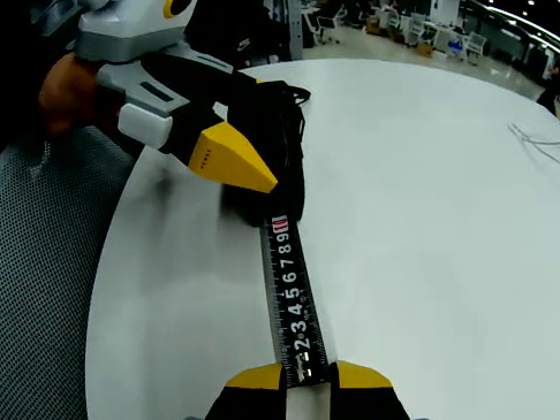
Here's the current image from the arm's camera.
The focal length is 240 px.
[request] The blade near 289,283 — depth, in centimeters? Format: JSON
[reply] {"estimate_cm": 12.4}
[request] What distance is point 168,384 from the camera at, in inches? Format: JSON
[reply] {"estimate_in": 4.4}
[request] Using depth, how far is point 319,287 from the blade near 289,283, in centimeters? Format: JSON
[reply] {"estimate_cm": 2.8}
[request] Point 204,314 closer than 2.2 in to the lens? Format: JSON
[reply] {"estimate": false}
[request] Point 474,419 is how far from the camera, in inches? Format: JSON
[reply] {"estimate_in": 2.6}
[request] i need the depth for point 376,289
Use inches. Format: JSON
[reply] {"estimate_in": 5.3}
